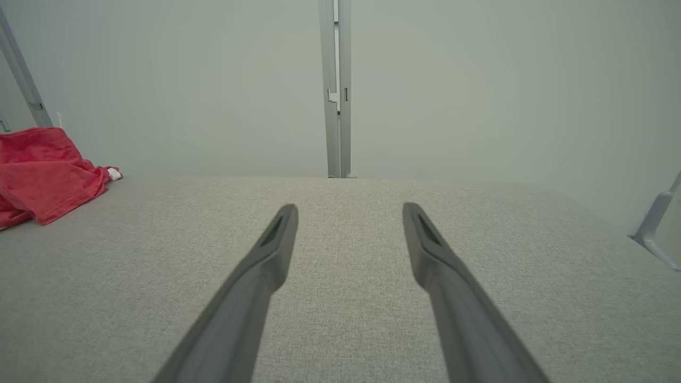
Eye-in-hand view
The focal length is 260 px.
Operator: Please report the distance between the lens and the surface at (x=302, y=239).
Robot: 12.5 in.
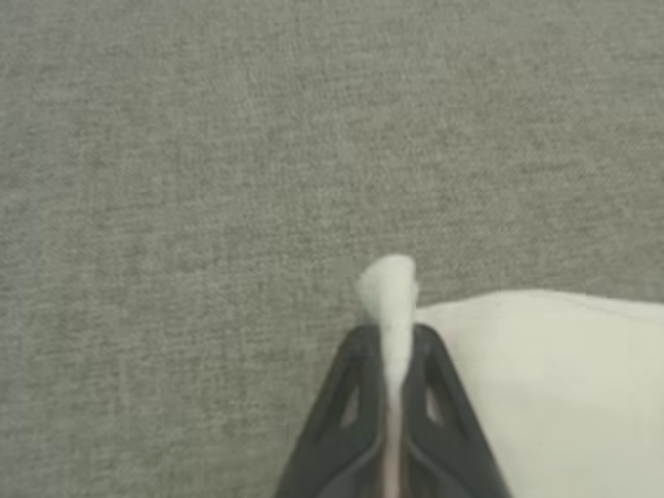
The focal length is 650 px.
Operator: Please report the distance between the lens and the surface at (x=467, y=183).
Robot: 5.0 in.
